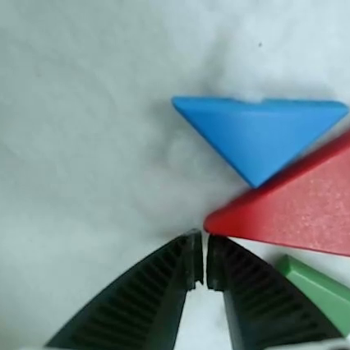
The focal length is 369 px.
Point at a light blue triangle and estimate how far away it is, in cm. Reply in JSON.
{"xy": [261, 131], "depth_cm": 10.1}
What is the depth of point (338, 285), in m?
0.13
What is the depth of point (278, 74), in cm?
10.5
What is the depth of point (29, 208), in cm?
11.8
